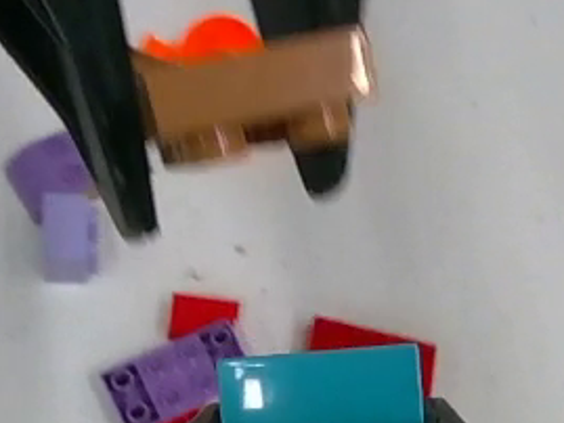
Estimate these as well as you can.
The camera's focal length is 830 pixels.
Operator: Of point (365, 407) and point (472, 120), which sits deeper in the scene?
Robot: My answer is point (472, 120).
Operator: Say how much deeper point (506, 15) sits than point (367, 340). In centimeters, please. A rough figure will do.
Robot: Close to 12 cm.
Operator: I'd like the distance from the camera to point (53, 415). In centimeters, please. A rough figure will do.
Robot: Depth: 37 cm.
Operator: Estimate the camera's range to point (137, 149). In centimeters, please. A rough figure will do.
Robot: About 15 cm.
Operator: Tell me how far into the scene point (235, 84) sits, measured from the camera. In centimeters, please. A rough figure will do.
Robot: Point (235, 84) sits about 12 cm away.
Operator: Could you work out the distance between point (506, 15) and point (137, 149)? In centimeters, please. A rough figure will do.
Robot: About 43 cm.
